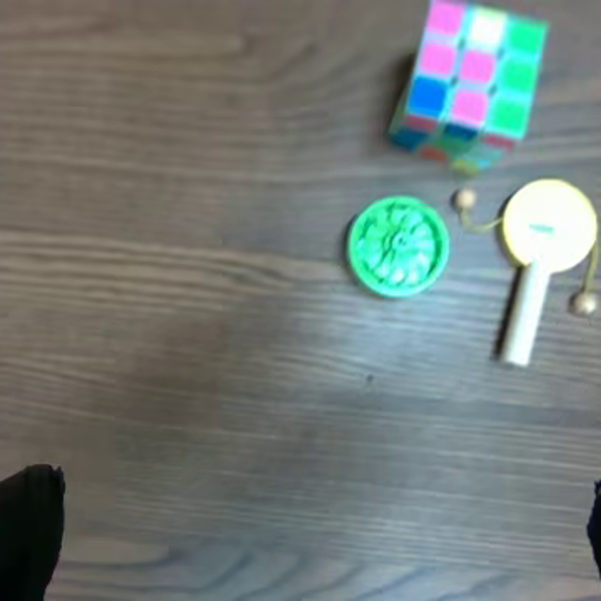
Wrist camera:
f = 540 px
Input: The white handle remains still. In the picture, must the multicoloured puzzle cube near (459, 122) travel down or up to get to it?
Output: Down.
Input: Is the round green ridged disc placed to the right of the hand? Write 1 for yes and 0 for no.
Output: 1
Input: Quick check: is the white handle left or right of the hand in the frame?
Output: Right.
Input: On the screen, which way vertically is the round green ridged disc from the multicoloured puzzle cube near (459, 122)? Up or down?
Output: Down.
Input: is the multicoloured puzzle cube near (459, 122) on the right or left of the robot hand in this shot?
Output: Right.
